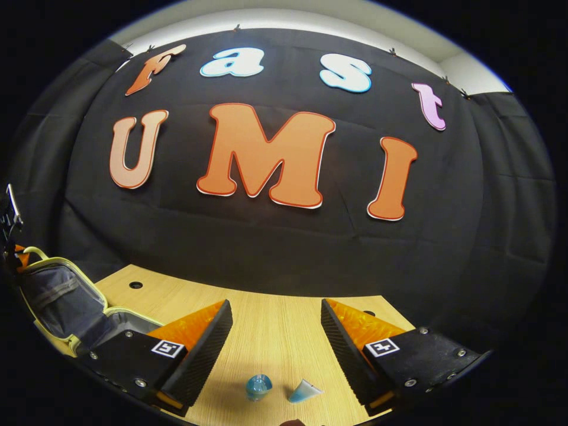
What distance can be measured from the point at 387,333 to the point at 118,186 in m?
0.823

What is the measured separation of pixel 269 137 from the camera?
0.487 metres

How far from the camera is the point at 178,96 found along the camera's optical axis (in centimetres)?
45.8

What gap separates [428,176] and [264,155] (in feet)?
1.893

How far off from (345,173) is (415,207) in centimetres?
30.4

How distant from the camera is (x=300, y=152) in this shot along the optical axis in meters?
0.496

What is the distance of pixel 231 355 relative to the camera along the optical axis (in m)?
0.320

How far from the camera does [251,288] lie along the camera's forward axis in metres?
0.630

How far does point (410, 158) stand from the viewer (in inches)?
20.25

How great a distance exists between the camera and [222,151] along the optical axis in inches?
19.32

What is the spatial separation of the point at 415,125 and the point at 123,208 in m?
1.117

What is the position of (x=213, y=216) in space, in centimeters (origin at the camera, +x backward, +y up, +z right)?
(-54.0, -1.0, -20.8)

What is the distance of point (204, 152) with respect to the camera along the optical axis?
1.619ft

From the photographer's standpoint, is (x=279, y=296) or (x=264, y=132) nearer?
(x=264, y=132)

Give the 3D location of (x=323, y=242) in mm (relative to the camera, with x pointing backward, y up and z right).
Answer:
(-571, -104, 122)

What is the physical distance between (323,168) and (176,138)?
461 millimetres

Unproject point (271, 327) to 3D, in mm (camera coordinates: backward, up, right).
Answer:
(-459, -376, -31)

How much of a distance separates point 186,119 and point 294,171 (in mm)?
394

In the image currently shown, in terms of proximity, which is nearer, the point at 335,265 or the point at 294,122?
the point at 294,122

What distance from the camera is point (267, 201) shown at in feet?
1.734

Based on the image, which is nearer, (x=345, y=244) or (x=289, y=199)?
(x=289, y=199)
